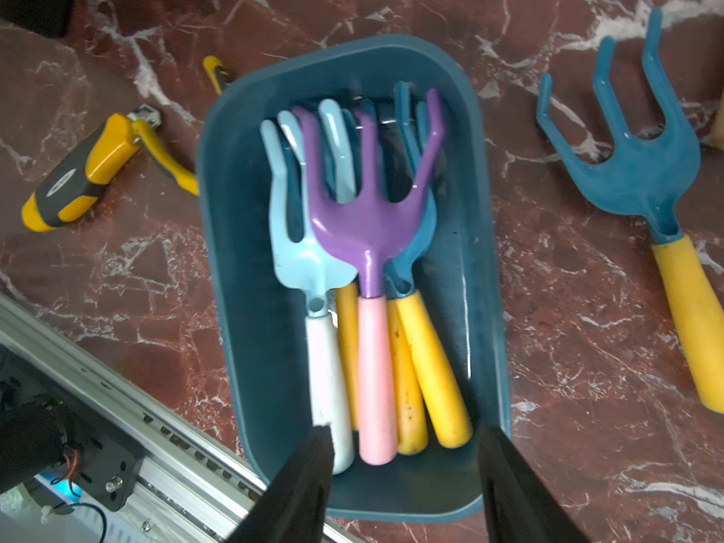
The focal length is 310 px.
The small yellow-and-black handle located at (71, 189) lies, in relation to the pink handle located at (376, 397), on the left side of it in the image.
The answer for where the small yellow-and-black handle located at (71, 189) is vertically in the image relative to the pink handle located at (376, 397) is up.
